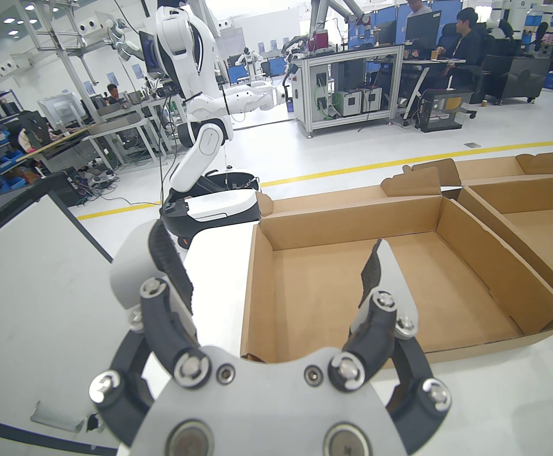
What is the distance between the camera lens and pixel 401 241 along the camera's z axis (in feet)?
1.143

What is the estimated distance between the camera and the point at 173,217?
1.309 m

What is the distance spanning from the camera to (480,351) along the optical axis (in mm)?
194

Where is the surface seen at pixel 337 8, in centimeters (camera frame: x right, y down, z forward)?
(92.3, -303.6, 258.2)

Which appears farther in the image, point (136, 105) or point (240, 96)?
point (136, 105)

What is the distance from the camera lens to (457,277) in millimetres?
275

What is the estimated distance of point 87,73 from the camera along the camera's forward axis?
354.3 centimetres

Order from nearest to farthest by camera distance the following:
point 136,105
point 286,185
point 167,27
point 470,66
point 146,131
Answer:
point 167,27, point 286,185, point 470,66, point 136,105, point 146,131

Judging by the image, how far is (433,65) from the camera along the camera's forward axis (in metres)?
2.354

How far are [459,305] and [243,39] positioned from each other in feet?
19.114

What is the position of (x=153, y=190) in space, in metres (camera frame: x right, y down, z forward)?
(-1.451, -0.506, 2.529)

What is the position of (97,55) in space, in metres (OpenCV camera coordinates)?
(-3.686, -3.761, 3.982)

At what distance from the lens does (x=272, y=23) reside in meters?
4.007

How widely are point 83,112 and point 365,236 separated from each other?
16.643 ft

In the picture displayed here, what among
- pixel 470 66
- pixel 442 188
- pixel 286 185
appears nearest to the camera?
pixel 442 188

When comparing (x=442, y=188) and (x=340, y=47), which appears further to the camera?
(x=340, y=47)

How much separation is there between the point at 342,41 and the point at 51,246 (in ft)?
13.094

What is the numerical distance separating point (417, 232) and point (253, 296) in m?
0.309

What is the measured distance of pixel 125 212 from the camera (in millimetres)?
2220

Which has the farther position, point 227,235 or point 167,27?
point 167,27

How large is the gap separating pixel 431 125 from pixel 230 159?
103.13 inches

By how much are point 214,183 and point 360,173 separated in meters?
1.370

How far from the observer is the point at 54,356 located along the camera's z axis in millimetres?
340
